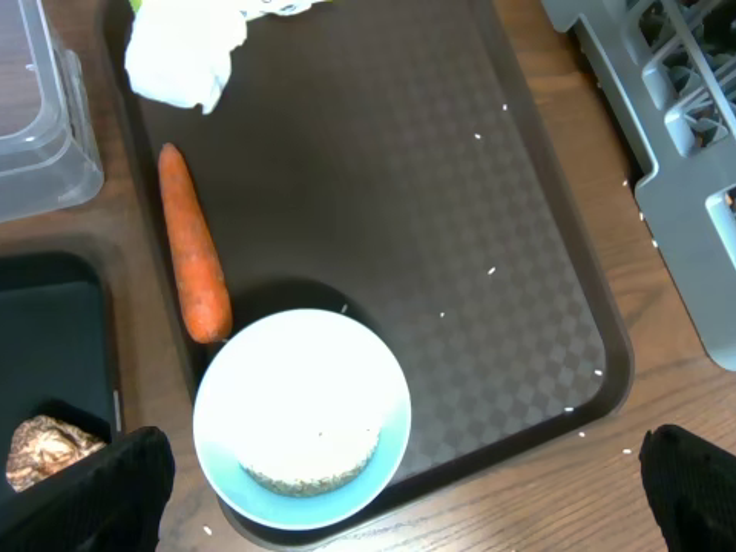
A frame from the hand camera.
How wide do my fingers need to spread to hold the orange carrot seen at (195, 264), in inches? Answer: 1.0 in
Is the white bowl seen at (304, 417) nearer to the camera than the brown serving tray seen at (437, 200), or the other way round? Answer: the white bowl
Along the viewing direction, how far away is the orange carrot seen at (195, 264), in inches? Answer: 12.0 in
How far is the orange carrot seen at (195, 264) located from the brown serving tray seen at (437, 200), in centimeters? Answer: 17.7 cm
